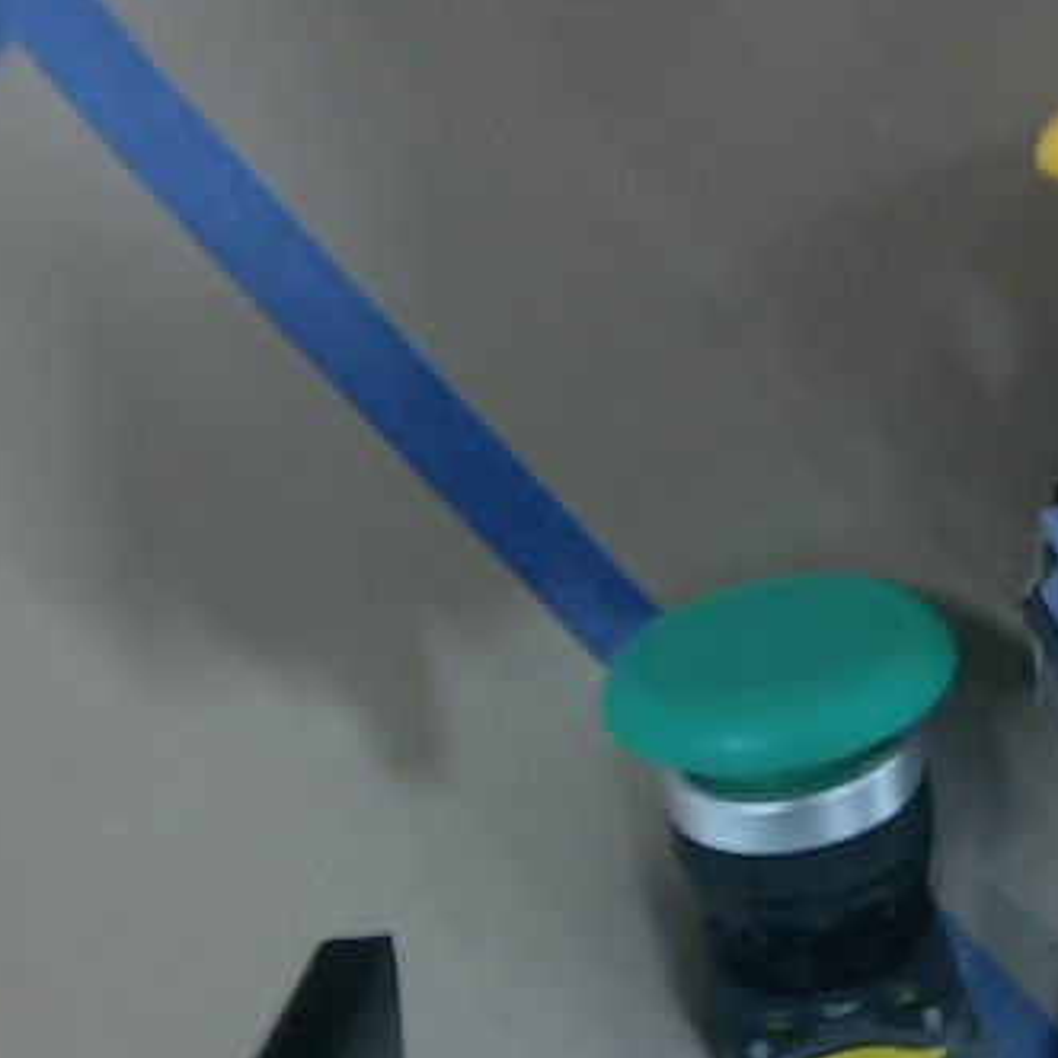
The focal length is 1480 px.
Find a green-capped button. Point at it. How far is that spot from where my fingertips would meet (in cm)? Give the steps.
Where the fingertips would meet: pixel (839, 962), depth ≈ 16.0 cm
Green-capped button: pixel (775, 679), depth ≈ 15.0 cm
Ahead = object depth - fingertip depth = 15.0 - 16.0 = -1.0 cm
Right of the fingertips ≈ -0.7 cm
Down from the fingertips ≈ -3.2 cm
Total distance = √(ahead² + right² + down²) = √((-1.0)² + (-0.7)² + (-3.2)²) = 3.4 cm
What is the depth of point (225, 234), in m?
0.161
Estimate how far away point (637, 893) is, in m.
0.187
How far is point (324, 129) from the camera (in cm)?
15.9
